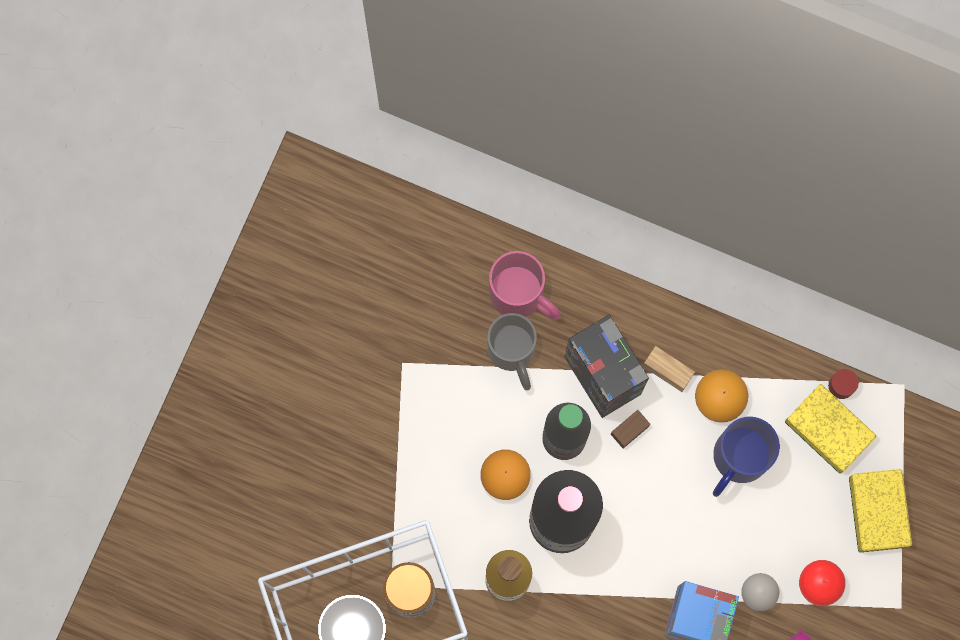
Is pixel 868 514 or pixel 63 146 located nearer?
pixel 868 514

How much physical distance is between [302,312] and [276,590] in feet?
1.249

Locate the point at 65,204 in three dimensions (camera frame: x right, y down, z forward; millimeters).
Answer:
(-718, -200, 4188)

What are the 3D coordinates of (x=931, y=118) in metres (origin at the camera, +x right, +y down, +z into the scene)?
(0.564, -0.252, 3.020)

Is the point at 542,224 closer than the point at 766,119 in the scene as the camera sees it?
No

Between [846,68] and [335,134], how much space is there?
1.423 metres

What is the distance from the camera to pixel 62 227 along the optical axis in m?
4.181

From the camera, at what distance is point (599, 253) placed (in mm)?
4174

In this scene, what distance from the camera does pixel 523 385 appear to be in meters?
3.237

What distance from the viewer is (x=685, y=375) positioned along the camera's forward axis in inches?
128.54

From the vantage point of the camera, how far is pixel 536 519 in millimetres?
3032

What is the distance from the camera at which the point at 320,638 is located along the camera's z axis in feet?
10.552

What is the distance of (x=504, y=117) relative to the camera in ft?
12.812

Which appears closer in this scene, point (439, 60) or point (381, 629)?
point (381, 629)

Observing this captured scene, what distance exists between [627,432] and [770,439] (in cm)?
19.1

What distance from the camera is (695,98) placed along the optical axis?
11.025 feet

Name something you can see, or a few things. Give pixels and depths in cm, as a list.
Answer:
- block (668, 369): 326.6 cm

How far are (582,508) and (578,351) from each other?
247 millimetres
